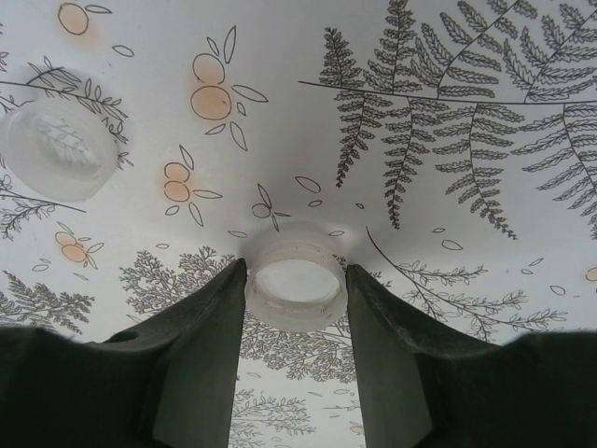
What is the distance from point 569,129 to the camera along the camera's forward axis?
0.110m

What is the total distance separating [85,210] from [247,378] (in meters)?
0.122

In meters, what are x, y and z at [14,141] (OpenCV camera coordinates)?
(-0.099, -0.028, 0.126)

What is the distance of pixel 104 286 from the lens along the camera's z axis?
167 millimetres

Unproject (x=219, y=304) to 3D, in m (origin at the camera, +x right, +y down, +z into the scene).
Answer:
(-0.022, 0.022, 0.099)

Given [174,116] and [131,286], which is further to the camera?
[131,286]

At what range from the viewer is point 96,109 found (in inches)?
4.63

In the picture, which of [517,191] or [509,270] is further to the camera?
[509,270]

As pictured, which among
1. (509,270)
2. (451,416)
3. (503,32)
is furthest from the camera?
(509,270)

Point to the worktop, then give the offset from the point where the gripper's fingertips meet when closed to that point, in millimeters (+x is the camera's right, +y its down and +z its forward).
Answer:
[485, 309], offset (82, 18, 8)

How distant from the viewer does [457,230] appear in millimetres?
134

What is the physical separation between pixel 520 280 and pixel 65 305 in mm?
206

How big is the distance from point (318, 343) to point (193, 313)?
0.103 m

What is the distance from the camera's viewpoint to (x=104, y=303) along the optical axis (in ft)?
0.572

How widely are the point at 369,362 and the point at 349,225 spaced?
0.053 metres

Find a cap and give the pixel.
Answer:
(297, 292)

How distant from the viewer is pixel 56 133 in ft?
0.404

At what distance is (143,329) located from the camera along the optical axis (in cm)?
7.9

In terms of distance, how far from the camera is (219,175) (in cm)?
12.9
